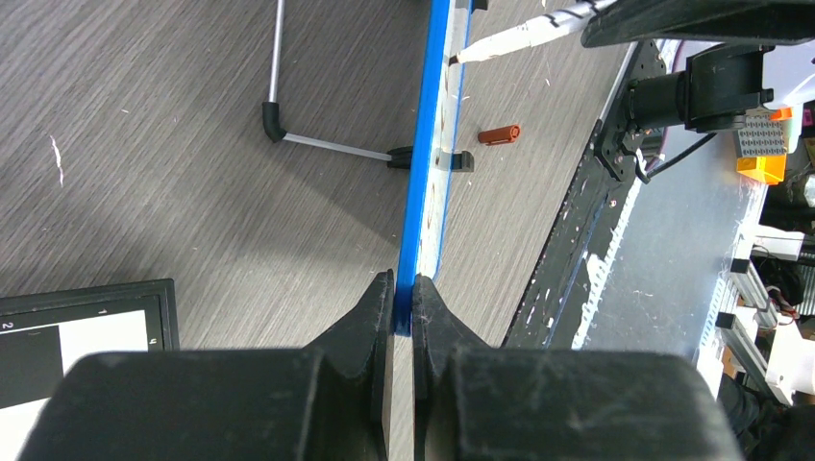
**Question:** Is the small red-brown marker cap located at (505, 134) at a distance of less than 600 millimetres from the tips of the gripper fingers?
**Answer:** Yes.

